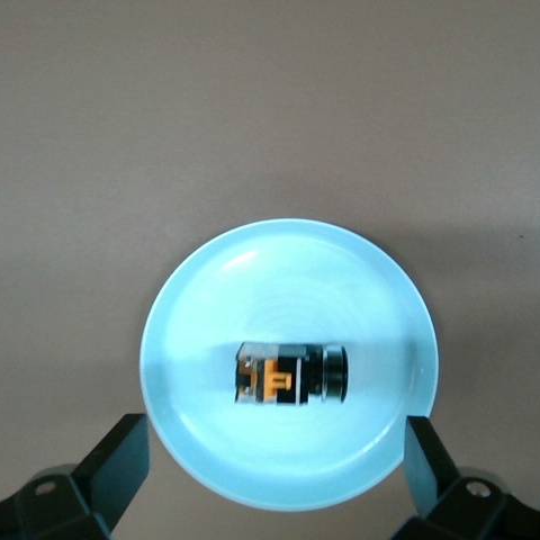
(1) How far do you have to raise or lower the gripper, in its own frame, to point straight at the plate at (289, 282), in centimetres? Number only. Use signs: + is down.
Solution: -4.7
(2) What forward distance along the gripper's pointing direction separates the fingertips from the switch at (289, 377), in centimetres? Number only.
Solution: 8.8
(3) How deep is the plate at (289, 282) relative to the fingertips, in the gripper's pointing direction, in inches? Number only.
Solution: 4.7
